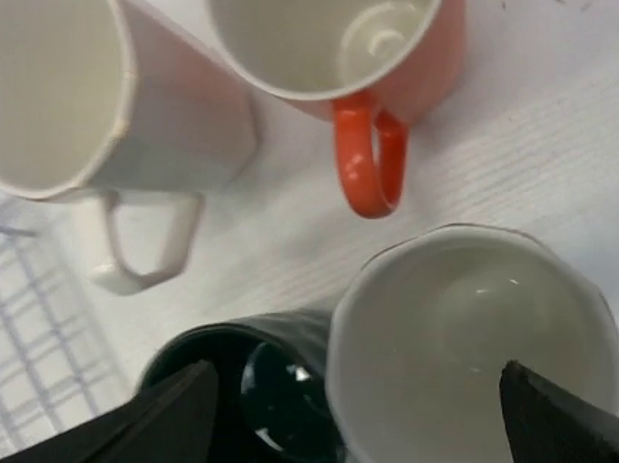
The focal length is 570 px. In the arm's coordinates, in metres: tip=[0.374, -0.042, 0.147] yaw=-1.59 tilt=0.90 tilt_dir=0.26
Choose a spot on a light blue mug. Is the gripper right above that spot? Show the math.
Light blue mug: pixel (398, 424)
Spot straight below the gripper: (384, 349)
Offset right in the image ~ 0.004 m
Offset up in the image ~ -0.023 m
Image right, in the arm's axes = (cos(yaw), sin(yaw)) = (cos(-1.59), sin(-1.59)) = (-0.019, -1.000)
Image up, in the arm's axes = (-sin(yaw), cos(yaw)) = (1.000, -0.019)
Move = offset right * image right + offset up * image up = 0.004 * (-0.019, -1.000) + (-0.023) * (1.000, -0.019) = (-0.023, -0.004) m
Target = tip + move = (0.374, -0.042) + (-0.023, -0.004) = (0.351, -0.046) m
Distance to move = sqrt((-0.023)**2 + (-0.004)**2) = 0.023 m
Lined up (within 0.02 m)? 0.023 >= 0.02, so no
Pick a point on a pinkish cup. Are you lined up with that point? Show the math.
Pinkish cup: pixel (344, 28)
Spot straight below the gripper: (384, 349)
Offset right in the image ~ -0.048 m
Offset up in the image ~ 0.143 m
Image right, in the arm's axes = (cos(yaw), sin(yaw)) = (cos(-1.59), sin(-1.59)) = (-0.019, -1.000)
Image up, in the arm's axes = (-sin(yaw), cos(yaw)) = (1.000, -0.019)
Move = offset right * image right + offset up * image up = -0.048 * (-0.019, -1.000) + 0.143 * (1.000, -0.019) = (0.144, 0.045) m
Target = tip + move = (0.374, -0.042) + (0.144, 0.045) = (0.518, 0.003) m
Distance to move = sqrt(0.144**2 + 0.045**2) = 0.151 m
Lined up (within 0.02 m)? 0.151 >= 0.02, so no
